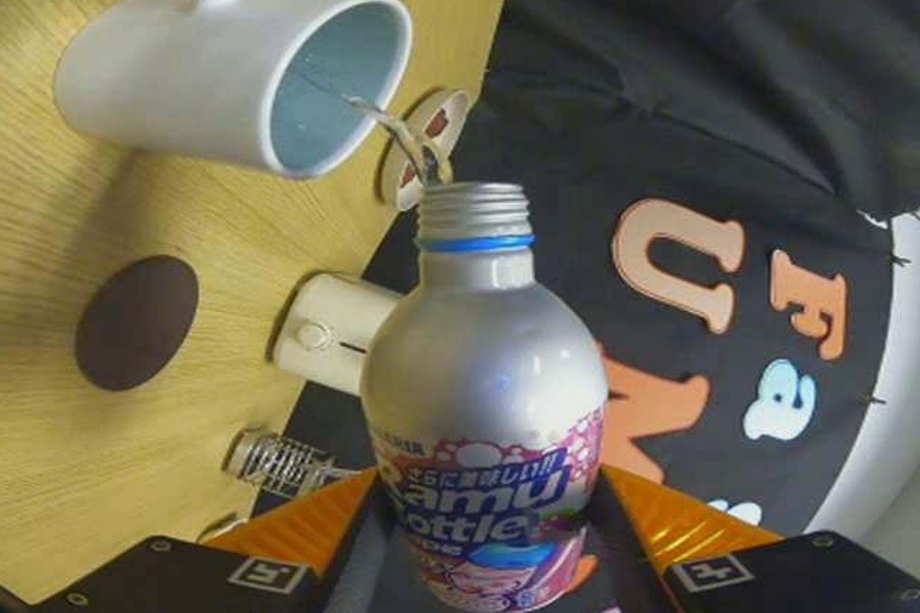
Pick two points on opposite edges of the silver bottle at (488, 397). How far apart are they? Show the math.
Real size ≈ 6.1 cm
Endpoints: (361, 381), (603, 413)
Size in the image = √((603 - 361)² + (413 - 381)²) = 244 px
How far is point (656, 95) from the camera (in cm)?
83.2
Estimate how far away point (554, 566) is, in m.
0.13
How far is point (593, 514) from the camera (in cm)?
12.9
